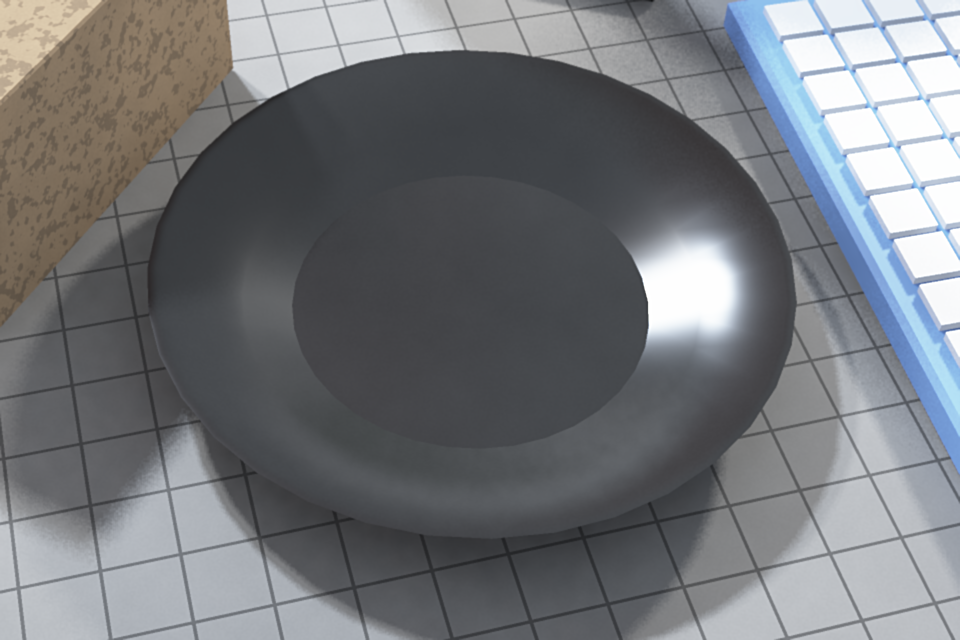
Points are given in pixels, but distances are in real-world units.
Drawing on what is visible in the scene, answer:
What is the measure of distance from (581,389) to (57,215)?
0.167 meters

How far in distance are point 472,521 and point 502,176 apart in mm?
145

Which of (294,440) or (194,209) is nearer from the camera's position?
(294,440)

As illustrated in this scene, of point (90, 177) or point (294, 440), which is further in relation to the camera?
point (90, 177)

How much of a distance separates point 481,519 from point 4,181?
0.546 feet

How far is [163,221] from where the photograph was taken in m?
0.498

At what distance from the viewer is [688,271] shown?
51.0 cm

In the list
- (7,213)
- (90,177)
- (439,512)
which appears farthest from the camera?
(90,177)

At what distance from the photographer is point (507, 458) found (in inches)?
18.34

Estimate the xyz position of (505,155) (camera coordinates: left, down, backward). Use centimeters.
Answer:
(-0.8, -5.4, -54.3)

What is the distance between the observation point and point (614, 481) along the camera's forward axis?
44.9 cm

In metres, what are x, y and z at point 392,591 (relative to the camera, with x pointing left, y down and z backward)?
(0.023, 0.073, -0.444)

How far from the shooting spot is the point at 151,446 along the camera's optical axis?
1.547ft

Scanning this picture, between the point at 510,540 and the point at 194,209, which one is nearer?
the point at 510,540

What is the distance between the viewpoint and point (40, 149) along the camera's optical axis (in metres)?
0.480

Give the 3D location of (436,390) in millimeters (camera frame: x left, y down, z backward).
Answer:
(13, 21, -483)

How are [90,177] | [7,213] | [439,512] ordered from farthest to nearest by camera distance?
[90,177] > [7,213] > [439,512]

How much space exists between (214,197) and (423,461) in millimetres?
112

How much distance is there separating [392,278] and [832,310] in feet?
0.449

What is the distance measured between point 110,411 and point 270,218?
8.1 centimetres

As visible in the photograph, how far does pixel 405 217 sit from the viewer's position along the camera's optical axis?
0.527 m

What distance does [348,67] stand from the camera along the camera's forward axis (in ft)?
1.789

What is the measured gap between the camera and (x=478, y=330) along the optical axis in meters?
0.499
